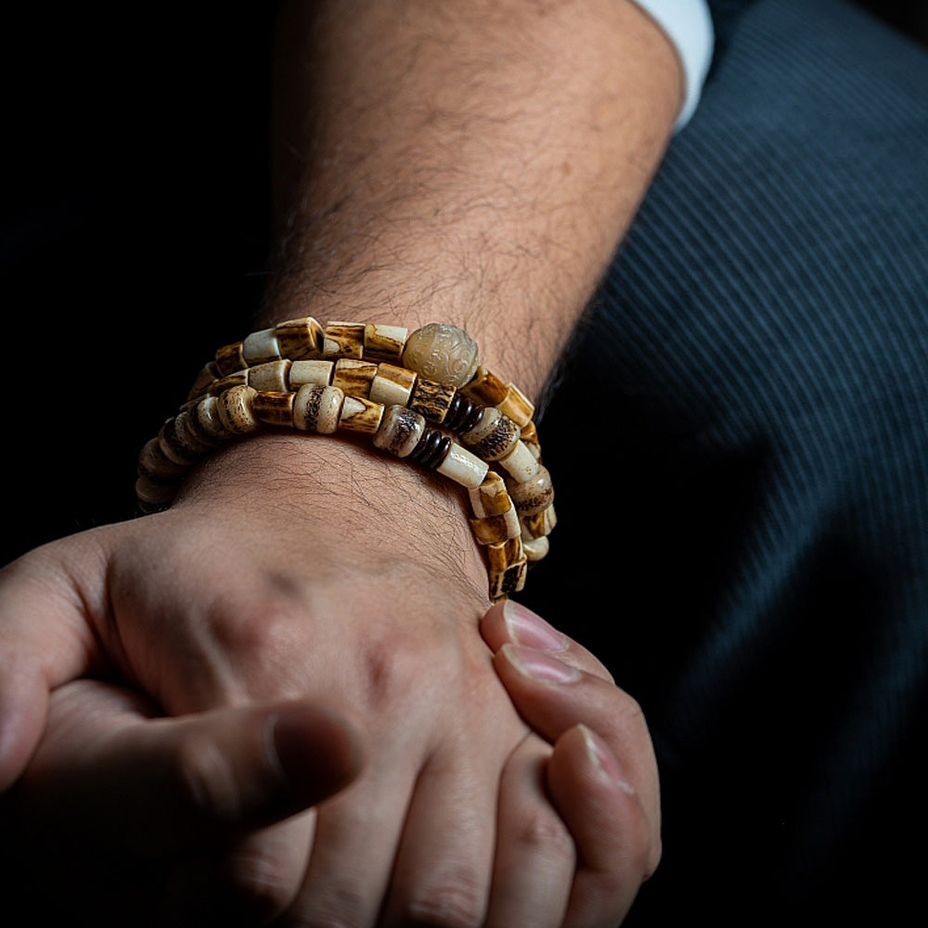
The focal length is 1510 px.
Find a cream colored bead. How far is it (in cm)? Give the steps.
Location: (442, 354)
Edge pixels: (406, 343), (477, 364)
Size in pixels = √((477 − 406)² + (364 − 343)²) = 74 px
Physical size ≈ 1.4 cm
Depth = focal length × physical size / size in pixels = 1510 × 1.4 / 74 = 28.6 cm
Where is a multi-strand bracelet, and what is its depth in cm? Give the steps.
Location: (380, 410)
Edge pixels: (199, 380), (540, 458)
Size in pixels = √((540 − 199)² + (458 − 380)²) = 350 px
Physical size ≈ 6.7 cm
Depth = focal length × physical size / size in pixels = 1510 × 6.7 / 350 = 28.9 cm
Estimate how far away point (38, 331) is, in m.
0.360
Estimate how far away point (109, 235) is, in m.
0.362
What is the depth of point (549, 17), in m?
0.334
